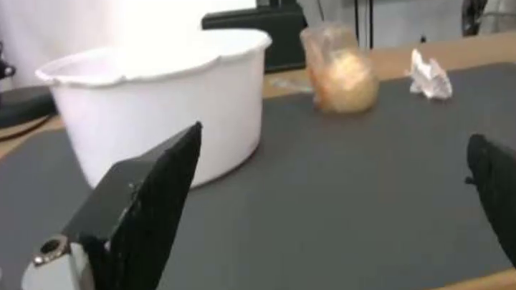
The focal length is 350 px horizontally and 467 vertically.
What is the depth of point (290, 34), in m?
0.714
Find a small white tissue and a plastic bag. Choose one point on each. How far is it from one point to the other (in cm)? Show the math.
Small white tissue: pixel (429, 78), depth ≈ 47.5 cm
Plastic bag: pixel (343, 78), depth ≈ 44.4 cm
Difference in the image plane ≈ 12.1 cm
Depth difference = 47.5 - 44.4 = 3.1 cm
Total distance = √(difference in the image plane² + depth difference²) = √(12.1² + 3.1²) = 12.5 cm
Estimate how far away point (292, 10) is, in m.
0.709
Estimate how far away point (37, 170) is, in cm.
39.7
